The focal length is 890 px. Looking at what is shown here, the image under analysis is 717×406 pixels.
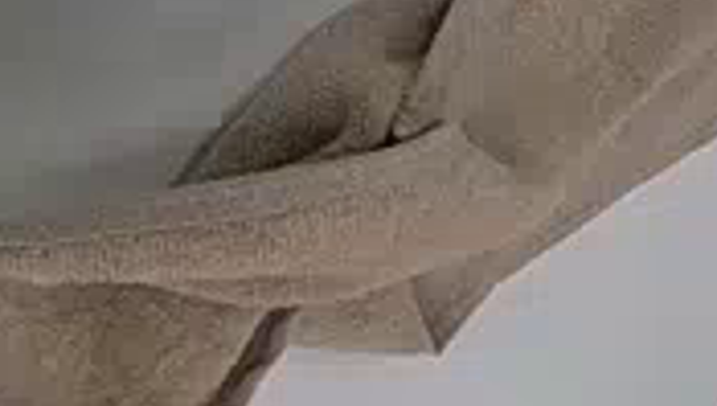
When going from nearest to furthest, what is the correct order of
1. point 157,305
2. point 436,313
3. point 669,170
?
point 157,305 < point 436,313 < point 669,170

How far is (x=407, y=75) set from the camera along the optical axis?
0.30 m

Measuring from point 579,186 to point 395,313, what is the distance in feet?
0.30

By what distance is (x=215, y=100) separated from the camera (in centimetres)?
27.5

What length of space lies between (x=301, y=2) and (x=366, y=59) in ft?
0.10

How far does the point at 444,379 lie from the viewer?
16.04 inches

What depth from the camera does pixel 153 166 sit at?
0.27 metres

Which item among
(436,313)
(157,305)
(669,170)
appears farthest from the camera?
(669,170)

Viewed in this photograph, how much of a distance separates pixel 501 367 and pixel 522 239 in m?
0.08

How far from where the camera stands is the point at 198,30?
26.1 centimetres

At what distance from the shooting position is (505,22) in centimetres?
31.1

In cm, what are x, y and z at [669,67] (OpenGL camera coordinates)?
(10.8, 4.7, -35.1)

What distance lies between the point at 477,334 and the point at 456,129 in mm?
128

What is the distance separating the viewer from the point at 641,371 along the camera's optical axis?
496mm

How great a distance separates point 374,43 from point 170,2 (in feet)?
0.23

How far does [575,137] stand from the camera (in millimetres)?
340

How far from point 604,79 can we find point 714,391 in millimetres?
289

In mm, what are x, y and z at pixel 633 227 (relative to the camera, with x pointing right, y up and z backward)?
(119, -12, -428)

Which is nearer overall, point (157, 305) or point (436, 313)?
point (157, 305)

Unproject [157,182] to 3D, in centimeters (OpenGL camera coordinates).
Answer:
(-6.4, 0.7, -27.6)

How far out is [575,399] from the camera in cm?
47.6

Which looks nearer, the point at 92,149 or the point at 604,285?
the point at 92,149
